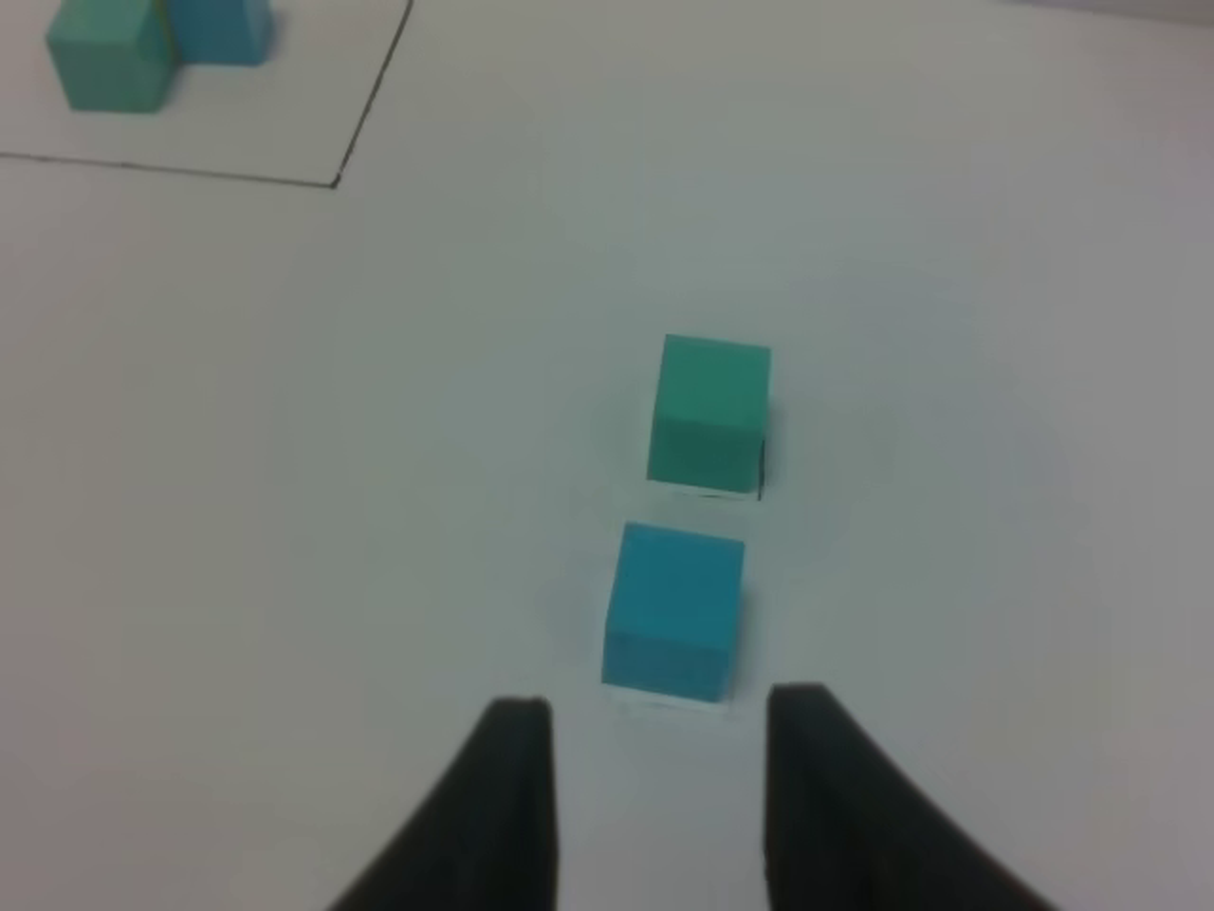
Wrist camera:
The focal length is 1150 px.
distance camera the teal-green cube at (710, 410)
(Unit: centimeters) 41.4 cm
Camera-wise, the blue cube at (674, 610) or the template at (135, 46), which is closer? the blue cube
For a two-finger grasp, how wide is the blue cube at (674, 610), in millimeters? 41 mm
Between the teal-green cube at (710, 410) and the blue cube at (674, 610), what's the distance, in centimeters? 8.4 cm
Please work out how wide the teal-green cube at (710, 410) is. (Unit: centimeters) 4.0 cm
